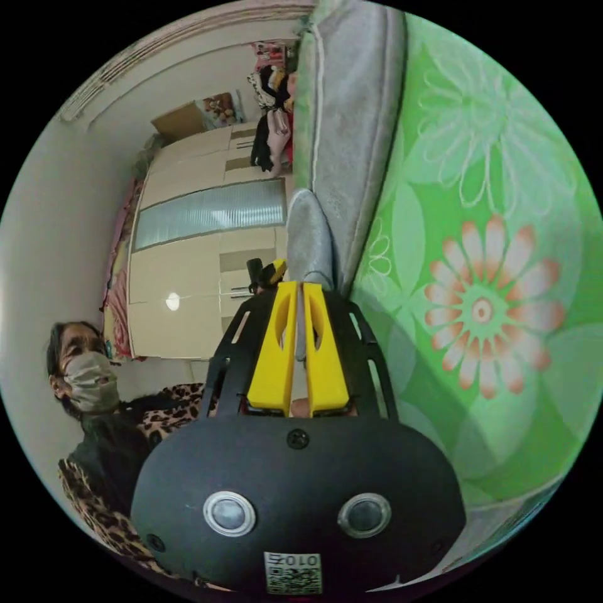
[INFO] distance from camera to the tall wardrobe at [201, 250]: 132cm.
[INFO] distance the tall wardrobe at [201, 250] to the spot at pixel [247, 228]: 45cm.
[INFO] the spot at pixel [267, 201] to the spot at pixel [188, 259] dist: 85cm.
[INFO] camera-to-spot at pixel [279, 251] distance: 135cm.
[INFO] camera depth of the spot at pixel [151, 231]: 129cm.
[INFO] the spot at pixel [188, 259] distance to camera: 132cm.
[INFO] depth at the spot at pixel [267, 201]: 134cm.
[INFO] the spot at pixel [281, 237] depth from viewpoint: 135cm.
